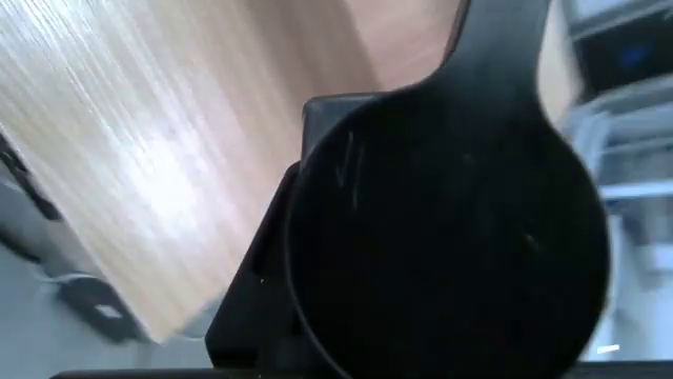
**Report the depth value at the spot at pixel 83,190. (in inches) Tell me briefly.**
The range from the camera to the spot at pixel 83,190 is 12 in.

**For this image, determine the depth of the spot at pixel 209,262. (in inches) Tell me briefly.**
In this image, the depth of the spot at pixel 209,262 is roughly 15 in.

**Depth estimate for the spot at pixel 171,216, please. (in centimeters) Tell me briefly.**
The distance from the camera to the spot at pixel 171,216 is 35 cm.

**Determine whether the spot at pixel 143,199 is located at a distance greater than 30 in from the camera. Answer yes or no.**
no

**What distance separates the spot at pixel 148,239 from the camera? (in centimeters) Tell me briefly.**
The z-distance from the camera to the spot at pixel 148,239 is 34 cm.

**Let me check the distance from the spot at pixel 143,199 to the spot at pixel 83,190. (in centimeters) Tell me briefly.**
From the spot at pixel 143,199 to the spot at pixel 83,190 it is 5 cm.

